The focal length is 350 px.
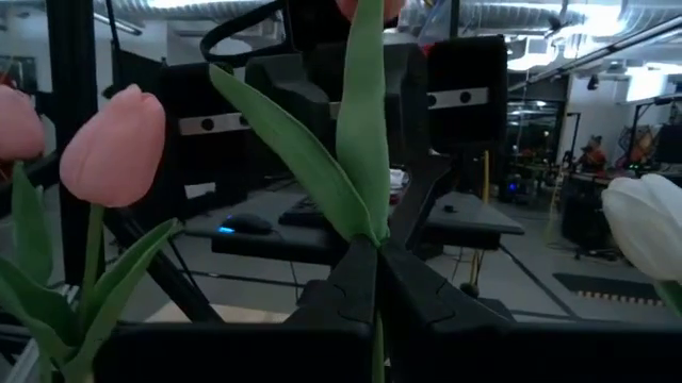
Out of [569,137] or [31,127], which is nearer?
[31,127]

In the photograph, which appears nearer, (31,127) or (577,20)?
(31,127)

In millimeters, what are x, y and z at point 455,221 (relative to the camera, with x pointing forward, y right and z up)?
(764, 246, -64)

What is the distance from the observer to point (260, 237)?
809mm

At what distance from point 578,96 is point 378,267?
18.545 feet

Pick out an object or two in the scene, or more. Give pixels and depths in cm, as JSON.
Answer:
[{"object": "stem", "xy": [362, 117], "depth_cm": 12.2}]

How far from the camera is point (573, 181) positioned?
4.33 m

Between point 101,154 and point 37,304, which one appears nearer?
point 101,154

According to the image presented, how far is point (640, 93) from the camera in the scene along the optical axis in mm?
4359

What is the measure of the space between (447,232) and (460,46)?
2.023ft

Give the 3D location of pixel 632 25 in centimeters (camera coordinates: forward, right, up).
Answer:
(368.3, 309.2, 180.3)

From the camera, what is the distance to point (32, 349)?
383mm

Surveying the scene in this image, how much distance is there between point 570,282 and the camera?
2.96m

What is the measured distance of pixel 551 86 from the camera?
183.83 inches

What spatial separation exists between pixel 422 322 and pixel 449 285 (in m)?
0.01

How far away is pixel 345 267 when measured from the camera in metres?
0.08

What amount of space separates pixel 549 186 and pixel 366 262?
18.139ft

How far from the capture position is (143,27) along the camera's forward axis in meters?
4.31
